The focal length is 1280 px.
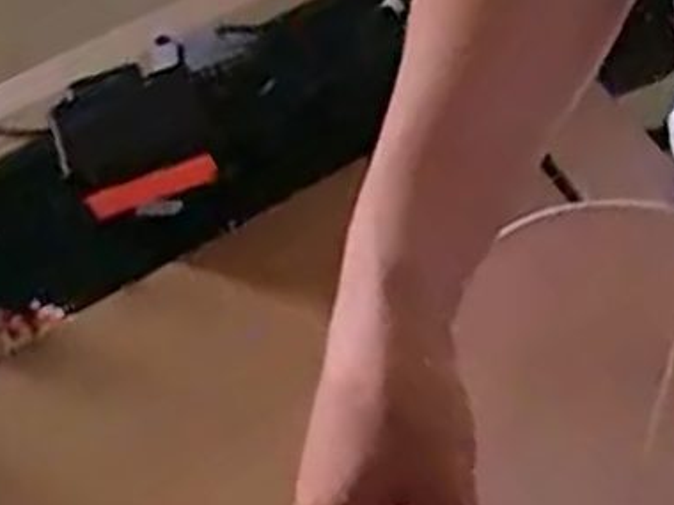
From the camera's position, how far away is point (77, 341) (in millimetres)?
673

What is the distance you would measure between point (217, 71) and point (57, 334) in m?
0.160

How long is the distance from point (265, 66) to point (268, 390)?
6.81 inches

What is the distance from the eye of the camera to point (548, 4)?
45.4cm

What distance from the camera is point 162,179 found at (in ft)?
2.148

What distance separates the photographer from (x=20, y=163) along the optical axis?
0.697 meters

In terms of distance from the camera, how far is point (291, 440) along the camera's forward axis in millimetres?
683

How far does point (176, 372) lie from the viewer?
2.244 ft

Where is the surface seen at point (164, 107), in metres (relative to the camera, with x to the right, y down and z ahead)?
(-0.088, -0.074, 0.659)

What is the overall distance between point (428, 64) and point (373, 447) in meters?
0.135

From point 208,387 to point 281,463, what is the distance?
57mm

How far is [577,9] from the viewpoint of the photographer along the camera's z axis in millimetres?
466

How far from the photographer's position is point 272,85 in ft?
2.242

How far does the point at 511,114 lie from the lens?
0.458 m

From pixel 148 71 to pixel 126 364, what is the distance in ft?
0.503

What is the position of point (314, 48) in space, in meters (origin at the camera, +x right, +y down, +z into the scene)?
(-0.012, -0.109, 0.691)

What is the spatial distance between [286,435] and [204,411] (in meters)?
0.045

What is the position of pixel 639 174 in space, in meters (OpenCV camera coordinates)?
(0.150, -0.039, 0.635)
